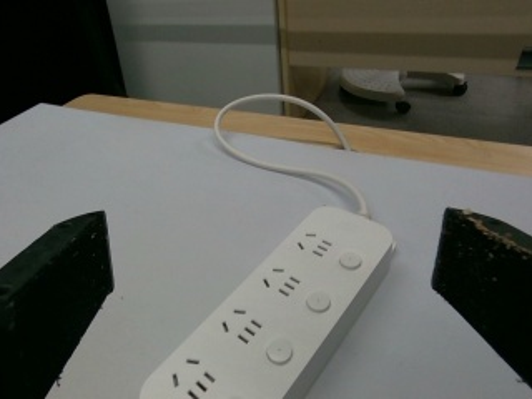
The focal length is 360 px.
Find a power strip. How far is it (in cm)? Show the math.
Position in the image: (255, 354)
Opposite edges: (237, 287), (320, 369)
Span in pixels = sqrt((320 - 237)**2 + (369 - 287)**2) = 117 px
Actual span ~ 7.1 cm
Depth = focal length * actual span / span in pixels = 360 * 7.1 / 117 = 21.8 cm
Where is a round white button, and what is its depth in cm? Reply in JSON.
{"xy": [349, 260], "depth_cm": 25.0}
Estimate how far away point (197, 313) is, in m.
0.269
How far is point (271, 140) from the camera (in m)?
0.450
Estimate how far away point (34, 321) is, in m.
0.065
